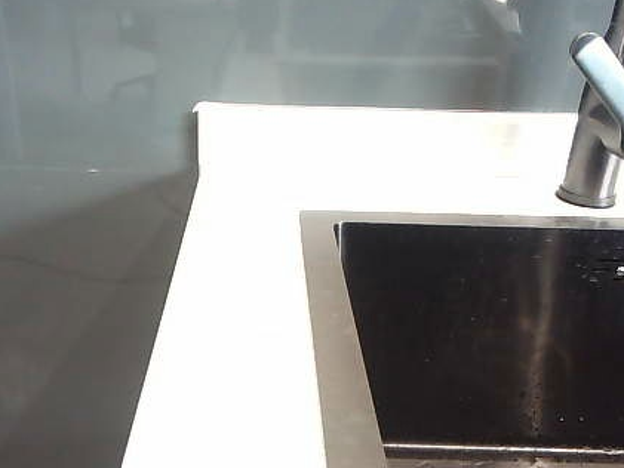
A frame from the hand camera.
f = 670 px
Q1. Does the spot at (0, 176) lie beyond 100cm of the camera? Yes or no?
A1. No

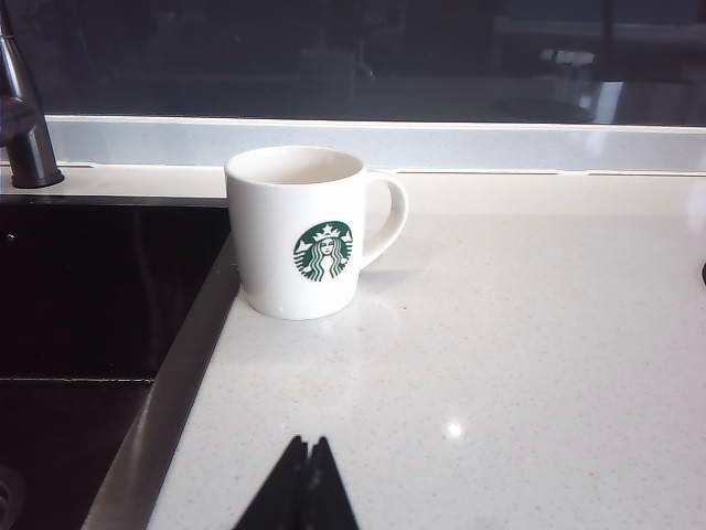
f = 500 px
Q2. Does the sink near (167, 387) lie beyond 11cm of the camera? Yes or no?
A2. Yes

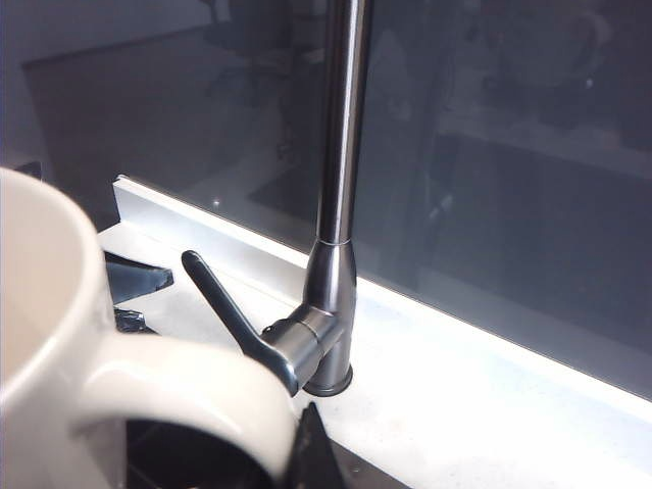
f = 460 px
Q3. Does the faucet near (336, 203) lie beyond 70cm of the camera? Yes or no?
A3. No

